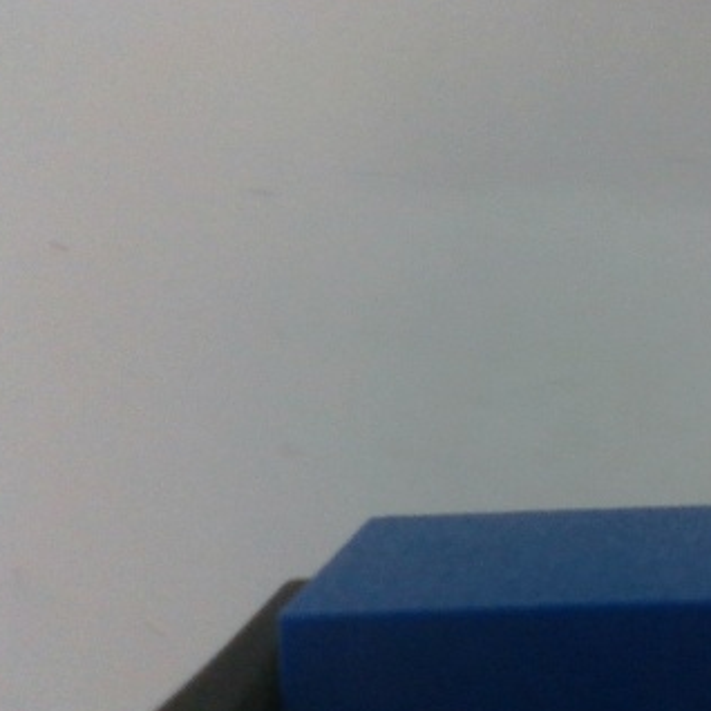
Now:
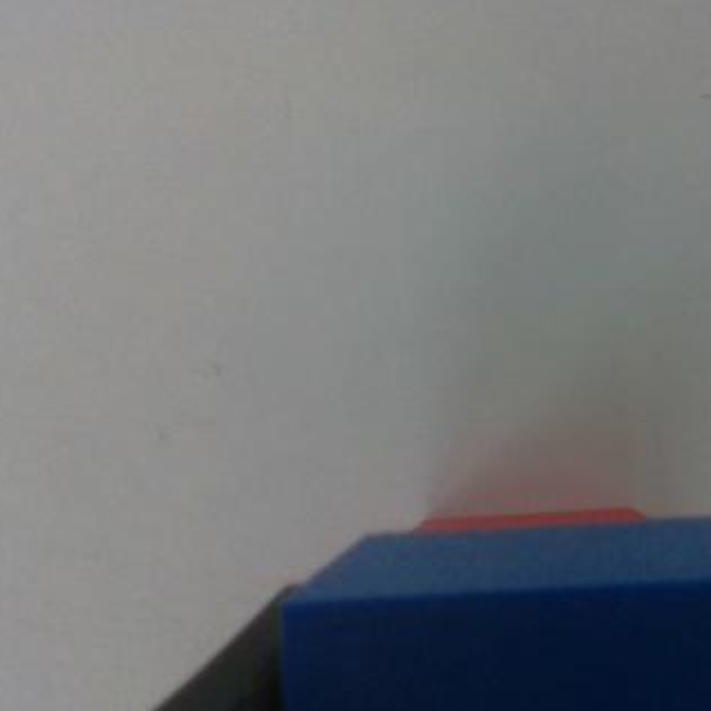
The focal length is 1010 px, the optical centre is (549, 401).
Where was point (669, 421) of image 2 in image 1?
out of view
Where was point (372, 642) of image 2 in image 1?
on the gripper
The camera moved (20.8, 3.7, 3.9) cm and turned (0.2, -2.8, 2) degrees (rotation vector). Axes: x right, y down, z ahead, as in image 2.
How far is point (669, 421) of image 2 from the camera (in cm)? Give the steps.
In image 1: out of view, so can't triangulate
Depth by eye ≈ 23.5 cm
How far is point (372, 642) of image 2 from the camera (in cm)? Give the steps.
In image 1: it moves with the camera, so can't triangulate
Depth by eye ≈ 9.3 cm
